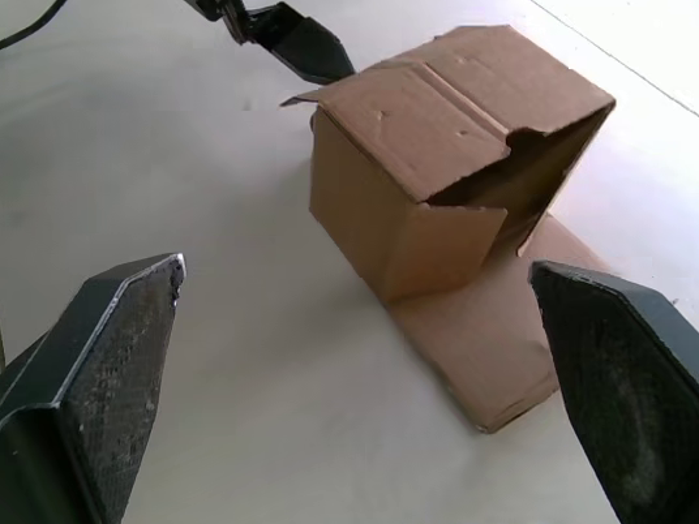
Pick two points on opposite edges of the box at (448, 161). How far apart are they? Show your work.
Real size: about 13.5 cm
Edges: (317, 217), (606, 95)
Size in the image = sqrt((606 - 317)^2 + (217 - 95)^2) = 314 px
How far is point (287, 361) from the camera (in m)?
0.21
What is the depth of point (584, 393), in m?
0.08
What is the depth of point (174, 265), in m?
0.10
